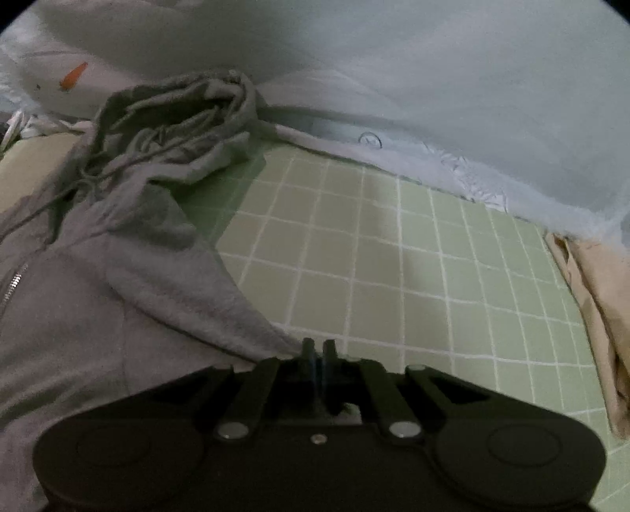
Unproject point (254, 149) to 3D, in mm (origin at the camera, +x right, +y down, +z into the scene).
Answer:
(-73, -136, 299)

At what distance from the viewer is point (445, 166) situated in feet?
0.996

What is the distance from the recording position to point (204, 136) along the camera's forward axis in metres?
0.255

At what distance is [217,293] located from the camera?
0.167 m

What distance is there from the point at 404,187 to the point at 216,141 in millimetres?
196

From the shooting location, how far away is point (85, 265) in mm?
151

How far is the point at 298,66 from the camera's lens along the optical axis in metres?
0.255

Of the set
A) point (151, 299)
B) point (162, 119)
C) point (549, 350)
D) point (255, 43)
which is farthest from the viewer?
point (162, 119)

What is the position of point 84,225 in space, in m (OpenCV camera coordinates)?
(-0.177, -0.035, 0.164)

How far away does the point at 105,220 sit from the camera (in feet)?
0.527

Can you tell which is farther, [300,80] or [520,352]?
[300,80]

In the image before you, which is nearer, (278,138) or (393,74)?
(393,74)

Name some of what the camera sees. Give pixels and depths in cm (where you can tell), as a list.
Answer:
- beige cloth (591, 299)
- hoodie (118, 284): 15.4 cm

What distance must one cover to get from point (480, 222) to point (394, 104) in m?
0.154

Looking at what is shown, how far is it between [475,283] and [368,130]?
0.204 metres

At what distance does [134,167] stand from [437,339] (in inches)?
12.25

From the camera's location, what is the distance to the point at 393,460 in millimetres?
46

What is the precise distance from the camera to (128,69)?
9.90 inches
